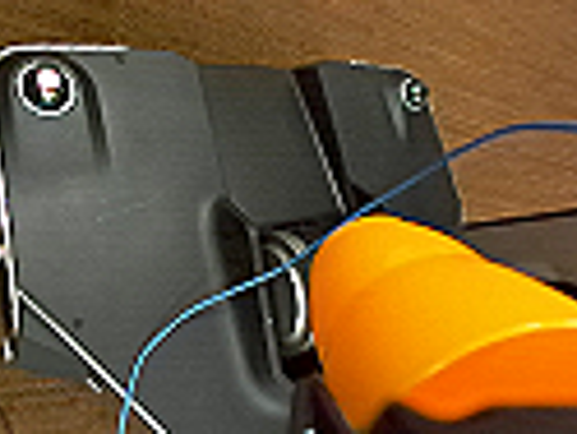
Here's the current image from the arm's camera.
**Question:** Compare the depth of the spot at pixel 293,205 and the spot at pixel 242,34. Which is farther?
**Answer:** Comparing the spot at pixel 293,205 with the spot at pixel 242,34, the object at greater depth is the spot at pixel 242,34.

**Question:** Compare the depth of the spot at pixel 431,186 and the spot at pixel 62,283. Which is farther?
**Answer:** Comparing the spot at pixel 431,186 with the spot at pixel 62,283, the object at greater depth is the spot at pixel 431,186.

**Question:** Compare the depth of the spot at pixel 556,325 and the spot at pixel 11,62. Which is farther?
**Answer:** Comparing the spot at pixel 556,325 with the spot at pixel 11,62, the object at greater depth is the spot at pixel 11,62.

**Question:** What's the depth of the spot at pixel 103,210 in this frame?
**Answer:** The camera's distance to the spot at pixel 103,210 comes out to 0.407 m.

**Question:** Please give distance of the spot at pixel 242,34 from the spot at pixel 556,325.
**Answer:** Measured in 3D, the distance from the spot at pixel 242,34 to the spot at pixel 556,325 is 0.752 m.

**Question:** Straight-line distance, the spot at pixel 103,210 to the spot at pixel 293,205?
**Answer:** Measured in 3D, the distance from the spot at pixel 103,210 to the spot at pixel 293,205 is 0.246 m.

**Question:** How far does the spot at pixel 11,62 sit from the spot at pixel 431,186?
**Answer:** Going straight from the spot at pixel 431,186 to the spot at pixel 11,62 covers 0.582 m.

